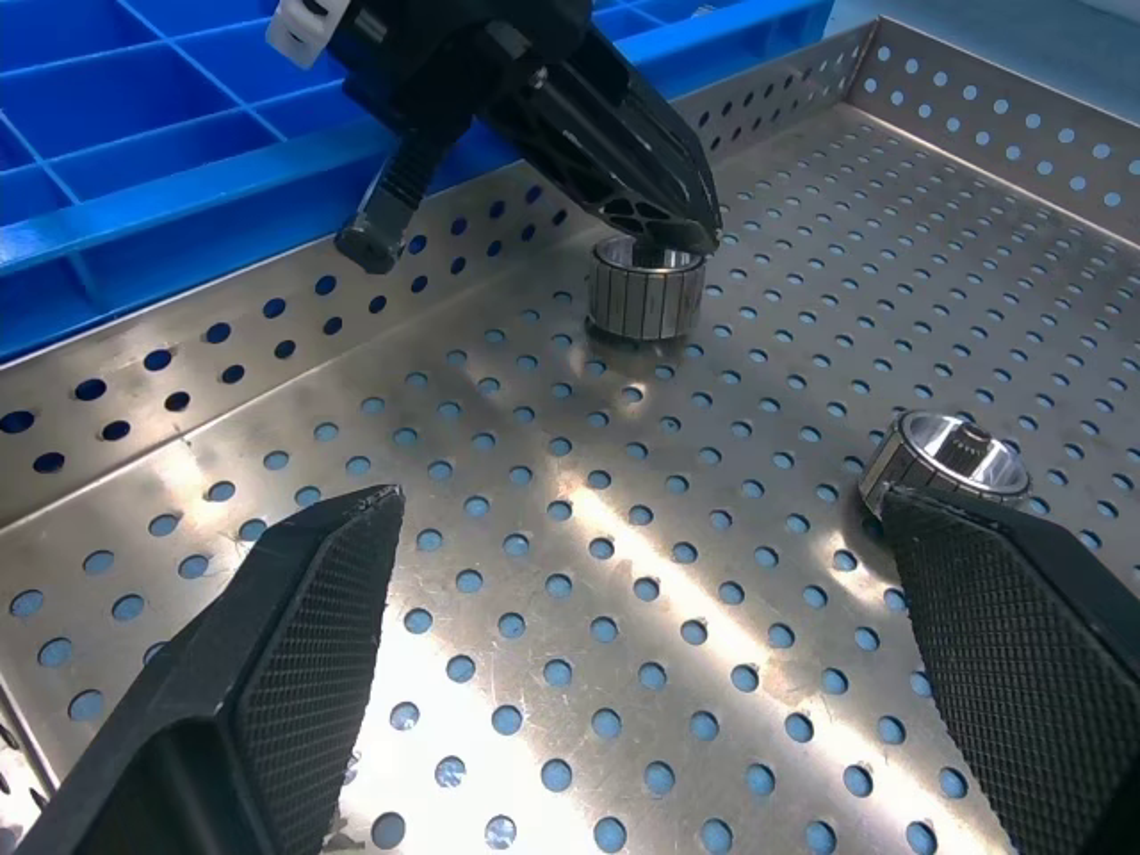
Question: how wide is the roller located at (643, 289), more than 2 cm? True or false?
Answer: true

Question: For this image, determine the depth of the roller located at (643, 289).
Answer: Maybe 22.3 cm.

